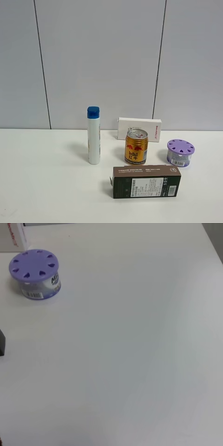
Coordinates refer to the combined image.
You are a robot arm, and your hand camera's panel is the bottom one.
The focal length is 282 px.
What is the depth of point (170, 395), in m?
0.380
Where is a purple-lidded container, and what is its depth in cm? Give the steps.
Location: (34, 274)
Edge pixels: (31, 249), (37, 299)
Apparent size = sqrt((37 - 31)^2 + (299 - 249)^2) = 50 px
Real size: about 8.2 cm
Distance = focal length * real size / apparent size = 282 * 8.2 / 50 = 46.2 cm
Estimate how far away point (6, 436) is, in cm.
33.1
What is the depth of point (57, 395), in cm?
36.8
